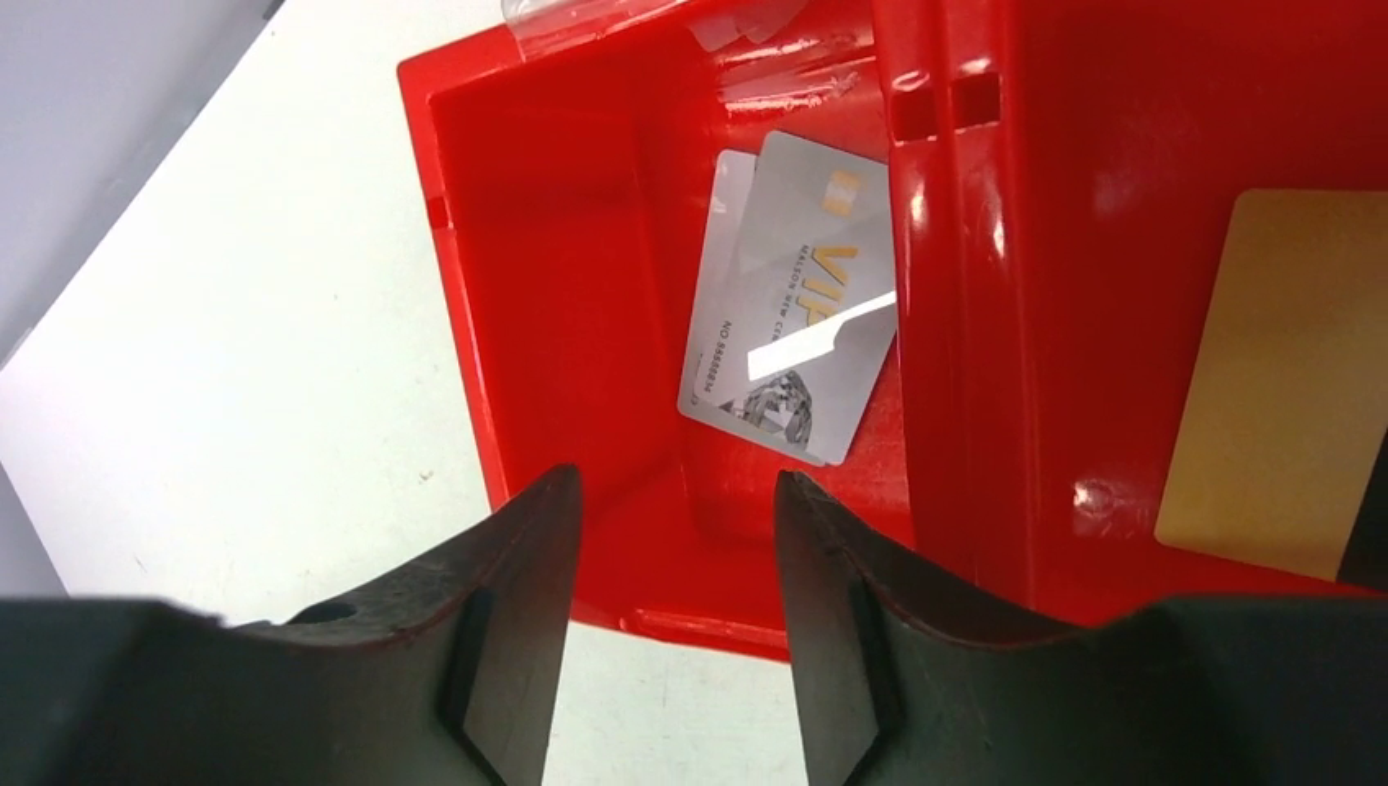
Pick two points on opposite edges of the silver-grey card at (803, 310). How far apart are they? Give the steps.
Real size ≈ 8.4 cm
Edges: (762, 431), (857, 157)
Size in the image = sqrt((857 - 762)^2 + (431 - 157)^2) = 290 px
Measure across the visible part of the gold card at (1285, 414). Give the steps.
Real size ≈ 8.4 cm
Edges: (1250, 562), (1340, 193)
Size in the image = sqrt((1340 - 1250)^2 + (562 - 193)^2) = 380 px
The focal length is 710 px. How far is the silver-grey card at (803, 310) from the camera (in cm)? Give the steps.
Distance from the camera = focal length * real size / size in the image = 710 * 8.4 / 290 = 20.6 cm
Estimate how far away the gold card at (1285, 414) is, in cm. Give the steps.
Distance from the camera = focal length * real size / size in the image = 710 * 8.4 / 380 = 15.7 cm
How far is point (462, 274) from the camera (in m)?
0.167
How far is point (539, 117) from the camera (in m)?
0.183
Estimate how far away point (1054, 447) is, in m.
0.184
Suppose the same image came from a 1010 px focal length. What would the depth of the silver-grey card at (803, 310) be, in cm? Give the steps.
Distance from the camera = focal length * real size / size in the image = 1010 * 8.4 / 290 = 29.3 cm
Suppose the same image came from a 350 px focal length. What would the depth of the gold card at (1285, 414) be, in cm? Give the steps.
Distance from the camera = focal length * real size / size in the image = 350 * 8.4 / 380 = 7.7 cm
